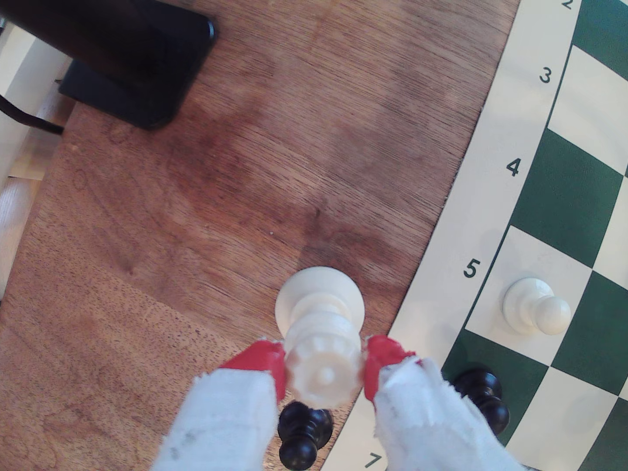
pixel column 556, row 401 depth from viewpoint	16.6 centimetres
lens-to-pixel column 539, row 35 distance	16.5 centimetres
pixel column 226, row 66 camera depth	17.4 centimetres
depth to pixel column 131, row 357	17.7 centimetres
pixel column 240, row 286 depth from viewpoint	17.4 centimetres
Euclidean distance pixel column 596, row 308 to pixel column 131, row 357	16.6 centimetres
